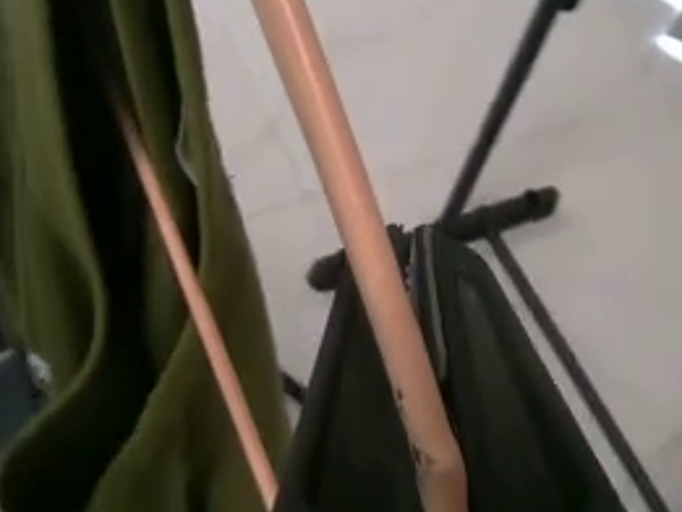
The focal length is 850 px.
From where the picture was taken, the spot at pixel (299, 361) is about 1.1 m away.
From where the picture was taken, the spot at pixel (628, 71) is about 1.5 m away.
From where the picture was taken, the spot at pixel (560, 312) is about 1.2 m away.
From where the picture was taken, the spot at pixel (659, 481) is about 1.1 m away.
